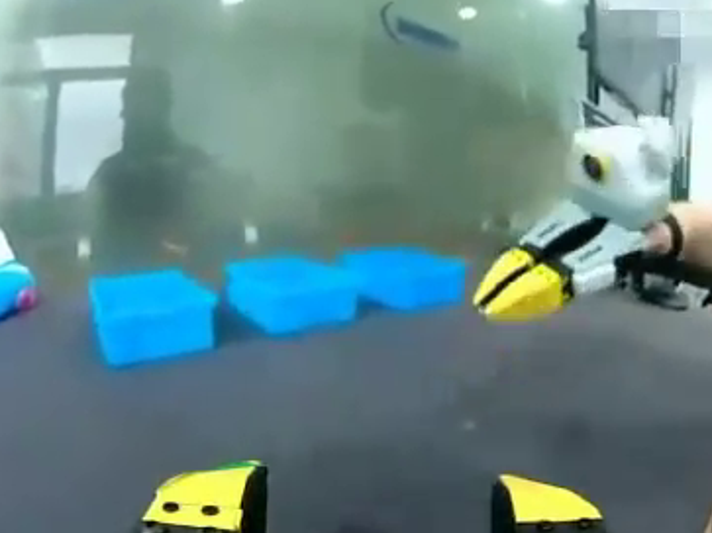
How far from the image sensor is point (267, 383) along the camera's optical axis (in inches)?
13.19

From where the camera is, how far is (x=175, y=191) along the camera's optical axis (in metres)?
0.630

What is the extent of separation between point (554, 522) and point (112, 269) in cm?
67.9

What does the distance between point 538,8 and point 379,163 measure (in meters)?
0.822

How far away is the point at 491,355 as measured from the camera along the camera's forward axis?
39.9 cm

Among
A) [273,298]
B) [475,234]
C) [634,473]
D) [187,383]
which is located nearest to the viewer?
[634,473]

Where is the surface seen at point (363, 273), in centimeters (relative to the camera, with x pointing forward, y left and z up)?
(60.0, -1.1, -1.0)

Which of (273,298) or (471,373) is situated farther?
(273,298)

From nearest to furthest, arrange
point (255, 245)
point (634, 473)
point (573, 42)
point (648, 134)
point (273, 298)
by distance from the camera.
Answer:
point (634, 473)
point (648, 134)
point (273, 298)
point (255, 245)
point (573, 42)

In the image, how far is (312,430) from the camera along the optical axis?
0.269 metres

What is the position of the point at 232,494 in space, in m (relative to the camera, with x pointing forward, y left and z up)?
(0.087, 0.031, -0.054)

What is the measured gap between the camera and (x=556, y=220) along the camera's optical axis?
0.307 m

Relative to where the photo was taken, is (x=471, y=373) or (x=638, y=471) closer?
(x=638, y=471)

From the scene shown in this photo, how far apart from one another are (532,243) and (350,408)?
187mm

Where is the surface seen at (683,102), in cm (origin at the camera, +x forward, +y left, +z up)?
(108.0, -116.4, 63.4)

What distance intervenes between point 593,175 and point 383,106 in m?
0.626

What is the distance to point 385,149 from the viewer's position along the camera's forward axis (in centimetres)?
84.4

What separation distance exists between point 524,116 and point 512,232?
1.130 ft

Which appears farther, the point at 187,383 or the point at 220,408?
the point at 187,383

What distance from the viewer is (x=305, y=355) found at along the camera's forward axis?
15.54 inches

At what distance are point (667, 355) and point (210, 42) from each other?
81.0 cm

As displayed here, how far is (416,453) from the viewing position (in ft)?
0.793

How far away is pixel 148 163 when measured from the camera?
23.39 inches
